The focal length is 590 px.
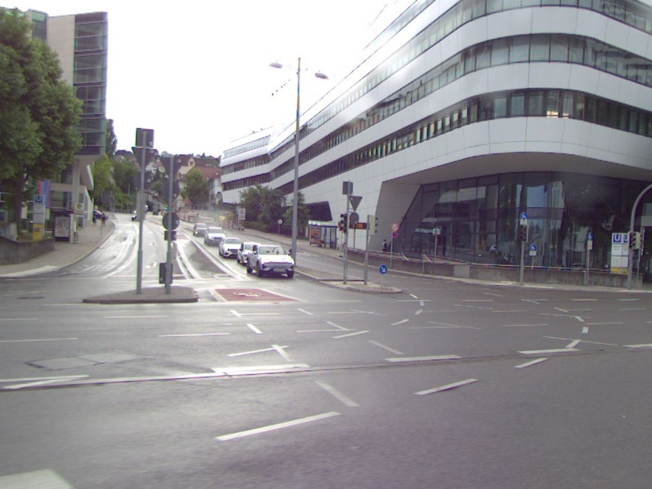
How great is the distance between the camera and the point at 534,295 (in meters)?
24.8

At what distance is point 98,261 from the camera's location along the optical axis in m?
36.3

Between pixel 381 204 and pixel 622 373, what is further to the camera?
pixel 381 204

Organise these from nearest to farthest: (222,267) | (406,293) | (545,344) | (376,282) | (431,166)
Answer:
1. (545,344)
2. (406,293)
3. (376,282)
4. (222,267)
5. (431,166)

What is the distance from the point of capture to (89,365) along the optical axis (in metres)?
8.52

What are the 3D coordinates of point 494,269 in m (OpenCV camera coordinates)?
(10.36, 1.54, 37.07)

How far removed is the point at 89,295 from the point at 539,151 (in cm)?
3731

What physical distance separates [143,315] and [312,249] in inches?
1613

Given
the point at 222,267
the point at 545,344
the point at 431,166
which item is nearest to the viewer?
the point at 545,344

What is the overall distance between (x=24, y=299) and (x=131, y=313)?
455 centimetres

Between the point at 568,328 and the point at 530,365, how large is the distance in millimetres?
5377

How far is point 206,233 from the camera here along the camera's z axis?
57.7m

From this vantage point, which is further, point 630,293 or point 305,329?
point 630,293

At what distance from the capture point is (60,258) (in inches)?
1406

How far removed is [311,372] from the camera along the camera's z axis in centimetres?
858

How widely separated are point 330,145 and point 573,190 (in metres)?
29.6

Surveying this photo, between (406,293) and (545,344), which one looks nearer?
(545,344)

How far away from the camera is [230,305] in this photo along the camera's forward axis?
673 inches

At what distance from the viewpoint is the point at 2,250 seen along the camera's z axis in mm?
32269

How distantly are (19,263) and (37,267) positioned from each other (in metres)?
1.74

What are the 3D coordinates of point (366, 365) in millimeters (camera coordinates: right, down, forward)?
(630, 1831, 9253)

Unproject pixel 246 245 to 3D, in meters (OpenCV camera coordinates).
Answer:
(-5.37, 0.07, 39.36)

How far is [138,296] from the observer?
17.9 meters
